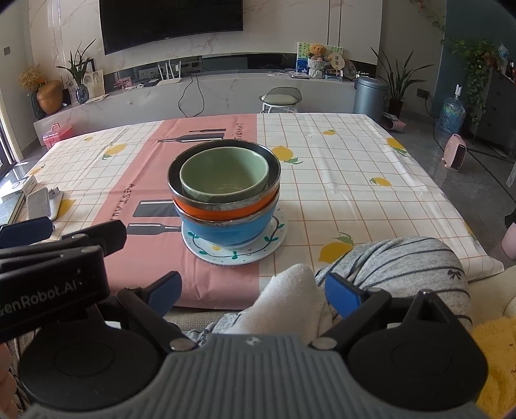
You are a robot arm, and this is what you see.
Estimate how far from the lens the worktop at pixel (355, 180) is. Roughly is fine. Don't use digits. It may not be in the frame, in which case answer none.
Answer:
Four hundred forty-two millimetres
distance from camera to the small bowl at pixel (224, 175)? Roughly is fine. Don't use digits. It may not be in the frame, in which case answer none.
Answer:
Two hundred eighty-seven millimetres
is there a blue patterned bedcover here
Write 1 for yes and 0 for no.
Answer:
0
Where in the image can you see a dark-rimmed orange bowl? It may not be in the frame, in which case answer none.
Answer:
(226, 206)
